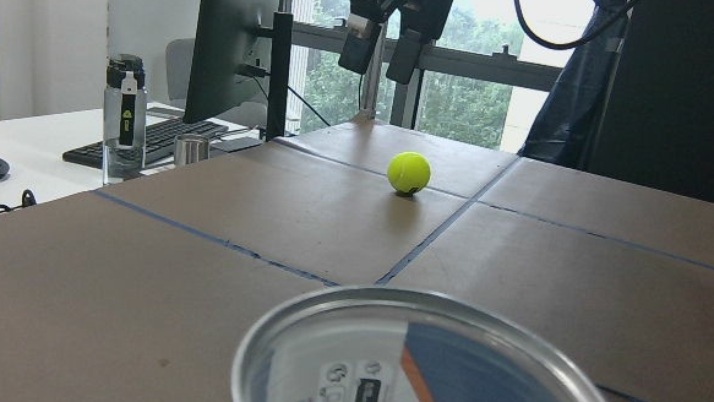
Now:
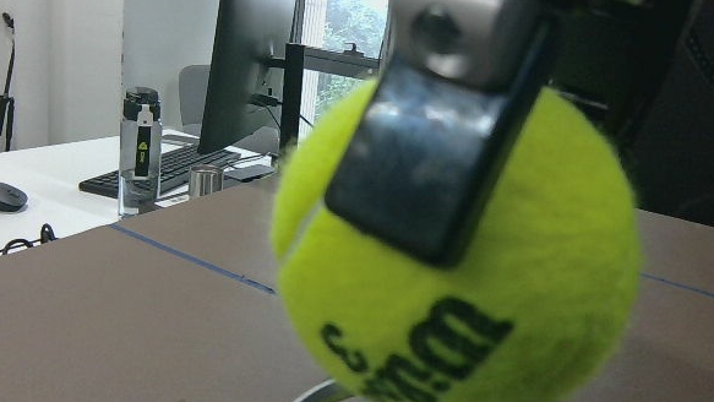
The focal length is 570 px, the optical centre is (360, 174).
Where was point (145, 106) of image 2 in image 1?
[129, 73]
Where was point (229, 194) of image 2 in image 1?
[216, 162]
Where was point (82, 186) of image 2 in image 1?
[66, 157]
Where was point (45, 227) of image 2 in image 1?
[27, 193]
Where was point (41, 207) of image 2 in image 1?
[23, 177]
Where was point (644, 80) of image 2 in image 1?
moved
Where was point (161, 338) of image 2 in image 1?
[142, 300]
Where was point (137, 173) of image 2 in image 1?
[122, 142]
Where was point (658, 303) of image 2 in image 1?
[645, 271]
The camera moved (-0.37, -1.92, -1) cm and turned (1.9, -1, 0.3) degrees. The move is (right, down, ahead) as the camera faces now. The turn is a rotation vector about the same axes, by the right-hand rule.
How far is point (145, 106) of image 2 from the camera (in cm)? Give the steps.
In image 1: (129, 73)
Lens distortion: small
Without the rotation = (129, 73) rotated by (-1.9, 1, -0.3) degrees = (141, 94)
Parallax in y = 94 - 106 = -12 px
Pixels from centre = 94 - 174 = -80 px
Depth = (focal length · move down - pixels from centre · move ahead) / parallax = (570 · (-1.92) - (-80) · (-1)) / (-12) = (-1094.4 - 80) / (-12) = -1174.4 / (-12) = 97.9 cm
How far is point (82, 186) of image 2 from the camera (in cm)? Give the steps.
In image 1: (66, 157)
Lens distortion: small
Without the rotation = (66, 157) rotated by (-1.9, 1, -0.3) degrees = (79, 177)
Parallax in y = 177 - 186 = -9 px, too small to triangulate
Estimated depth ≈ 113.4 cm
